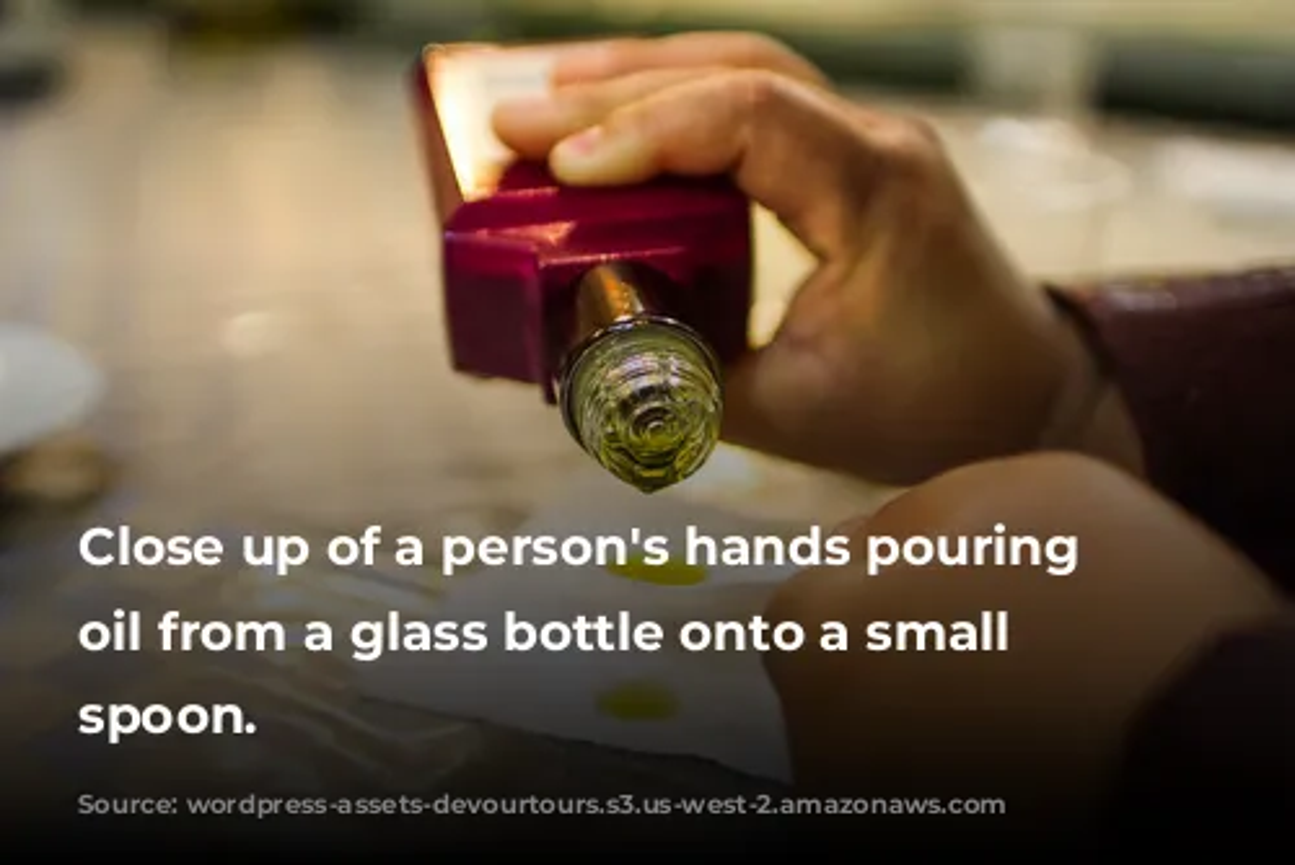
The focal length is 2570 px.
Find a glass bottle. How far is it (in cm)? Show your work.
Location: (586, 278)
Endpoints: (420, 60), (710, 449)
Size in pixels = √((710 - 420)² + (449 - 60)²) = 485 px
Real size ≈ 11.4 cm
Depth = focal length · real size / size in pixels = 2570 · 11.4 / 485 = 60.4 cm
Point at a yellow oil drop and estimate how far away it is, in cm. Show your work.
Location: (659, 573)
Endpoints: (607, 568), (705, 576)
Size in pixels = √((705 - 607)² + (576 - 568)²) = 98 px
Real size ≈ 2.4 cm
Depth = focal length · real size / size in pixels = 2570 · 2.4 / 98 = 62.9 cm
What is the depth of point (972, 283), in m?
0.69
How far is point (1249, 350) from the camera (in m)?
0.67
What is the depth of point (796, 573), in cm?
60.8
